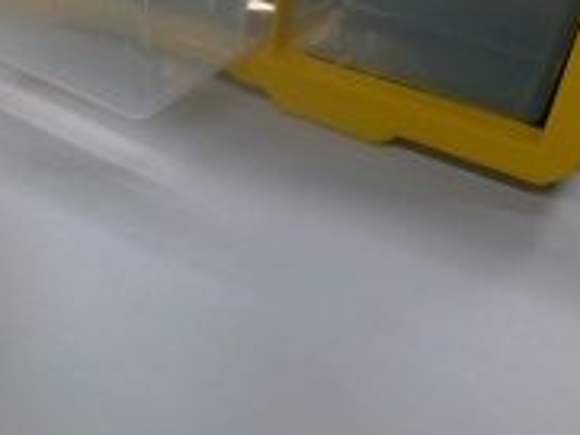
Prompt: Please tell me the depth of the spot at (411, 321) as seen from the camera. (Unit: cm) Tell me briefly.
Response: The z-distance from the camera to the spot at (411, 321) is 22.8cm.

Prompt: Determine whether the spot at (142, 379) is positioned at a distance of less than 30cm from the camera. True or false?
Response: true

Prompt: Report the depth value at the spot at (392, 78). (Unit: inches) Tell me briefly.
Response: Measured from the camera, the spot at (392, 78) is 11.9in away.

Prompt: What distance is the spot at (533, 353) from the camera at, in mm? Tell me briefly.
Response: Measured from the camera, the spot at (533, 353) is 224mm away.

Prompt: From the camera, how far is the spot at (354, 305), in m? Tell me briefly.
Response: The estimated depth of the spot at (354, 305) from the camera is 0.231m.

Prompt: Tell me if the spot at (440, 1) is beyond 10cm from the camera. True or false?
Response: true

